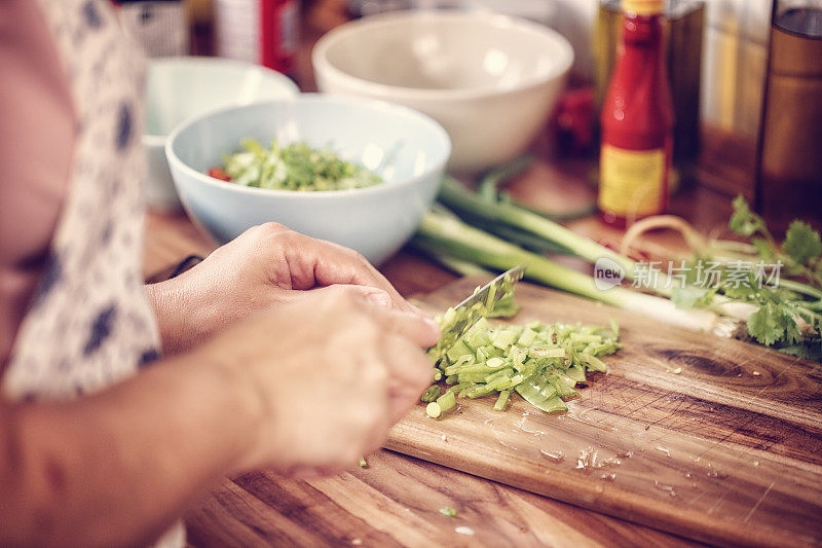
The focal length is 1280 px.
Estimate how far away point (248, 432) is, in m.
0.465
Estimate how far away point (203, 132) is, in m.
0.748
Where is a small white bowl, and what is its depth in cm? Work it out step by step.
Position in the image: (315, 211)
Endpoints: (172, 168), (441, 172)
Size in the image = sqrt((441 - 172)^2 + (172 - 168)^2) = 269 px
Real size ≈ 15.4 cm
Depth = focal length * real size / size in the image = 1280 * 15.4 / 269 = 73.3 cm
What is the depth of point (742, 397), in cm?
61.7
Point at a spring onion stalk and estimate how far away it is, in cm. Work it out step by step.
Position in the image: (548, 270)
Endpoints: (420, 227), (714, 326)
Size in the image = sqrt((714 - 420)^2 + (326 - 227)^2) = 310 px
Real size ≈ 17.4 cm
Depth = focal length * real size / size in the image = 1280 * 17.4 / 310 = 71.8 cm
